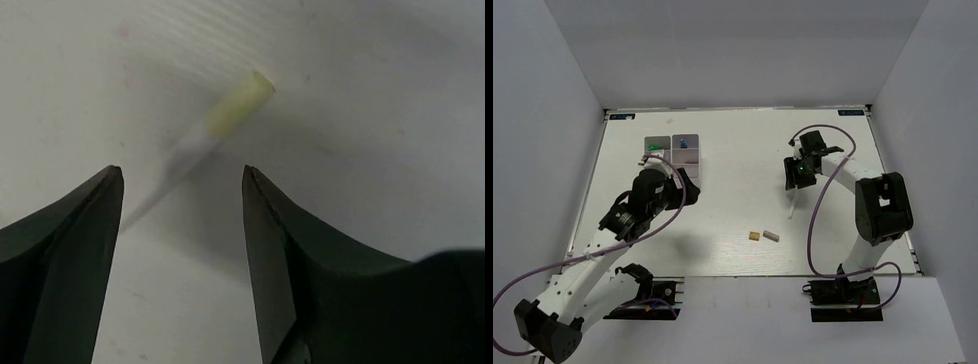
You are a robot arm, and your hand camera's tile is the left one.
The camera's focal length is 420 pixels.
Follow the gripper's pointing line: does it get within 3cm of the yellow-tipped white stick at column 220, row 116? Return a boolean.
true

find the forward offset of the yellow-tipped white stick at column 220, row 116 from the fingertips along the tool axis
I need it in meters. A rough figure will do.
0.03m

